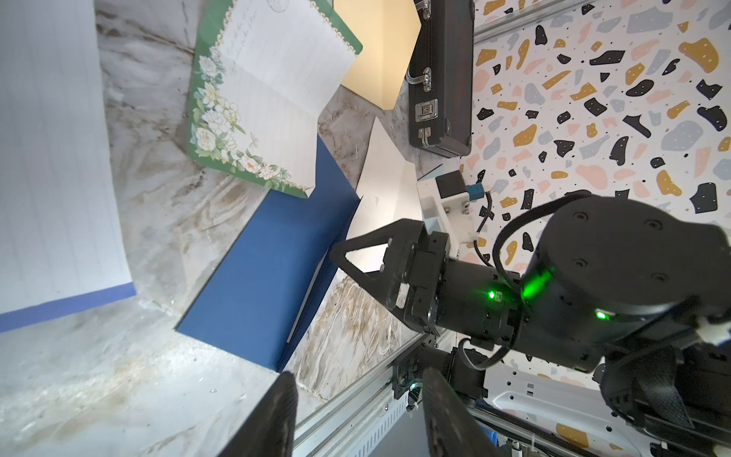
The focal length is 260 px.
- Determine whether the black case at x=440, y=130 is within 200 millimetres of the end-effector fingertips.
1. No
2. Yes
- 1
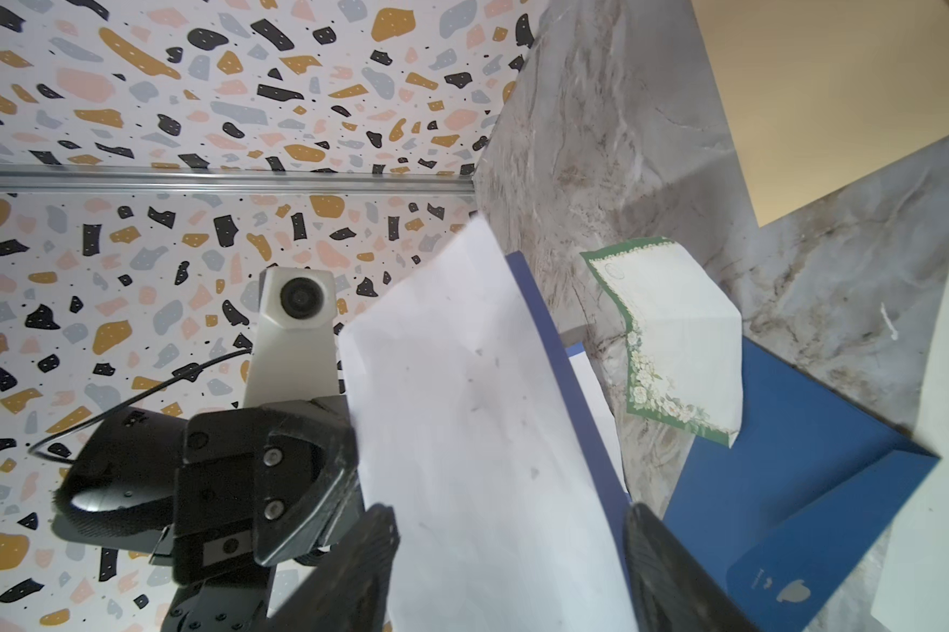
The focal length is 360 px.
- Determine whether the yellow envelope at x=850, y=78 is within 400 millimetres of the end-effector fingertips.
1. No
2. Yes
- 2
